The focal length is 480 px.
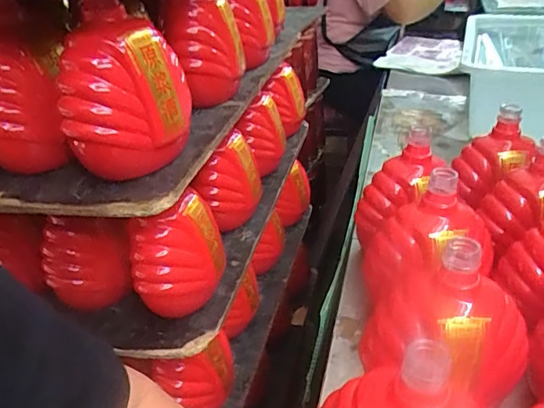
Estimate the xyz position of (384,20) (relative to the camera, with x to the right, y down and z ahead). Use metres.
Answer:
(0.260, -0.422, 1.115)

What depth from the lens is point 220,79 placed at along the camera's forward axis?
0.548m

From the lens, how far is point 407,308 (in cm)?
38.4

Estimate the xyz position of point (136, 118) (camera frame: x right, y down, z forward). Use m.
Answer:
(-0.112, -0.071, 0.402)

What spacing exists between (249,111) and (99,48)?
1.150ft

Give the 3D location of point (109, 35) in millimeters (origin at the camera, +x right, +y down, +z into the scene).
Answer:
(-125, -130, 376)

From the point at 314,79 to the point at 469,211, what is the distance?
0.806 m

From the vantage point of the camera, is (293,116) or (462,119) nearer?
(293,116)

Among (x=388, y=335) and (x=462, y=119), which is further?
(x=462, y=119)

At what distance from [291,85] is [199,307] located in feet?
1.415

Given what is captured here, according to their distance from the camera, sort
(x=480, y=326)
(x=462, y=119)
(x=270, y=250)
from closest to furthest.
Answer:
(x=480, y=326), (x=270, y=250), (x=462, y=119)

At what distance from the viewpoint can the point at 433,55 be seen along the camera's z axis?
1.139m

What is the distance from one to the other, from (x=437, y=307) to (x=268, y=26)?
0.449 m

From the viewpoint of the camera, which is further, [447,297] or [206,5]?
[206,5]

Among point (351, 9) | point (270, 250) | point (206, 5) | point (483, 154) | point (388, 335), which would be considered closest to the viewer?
point (388, 335)

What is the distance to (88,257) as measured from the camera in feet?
1.691

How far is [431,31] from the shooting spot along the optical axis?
1.148 meters

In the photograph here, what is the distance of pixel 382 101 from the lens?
977mm

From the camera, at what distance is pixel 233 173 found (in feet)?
2.006

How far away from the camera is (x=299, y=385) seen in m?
0.898

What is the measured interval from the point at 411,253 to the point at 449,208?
0.056 metres

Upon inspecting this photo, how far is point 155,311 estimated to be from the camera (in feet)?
1.674

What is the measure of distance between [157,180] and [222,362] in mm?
276
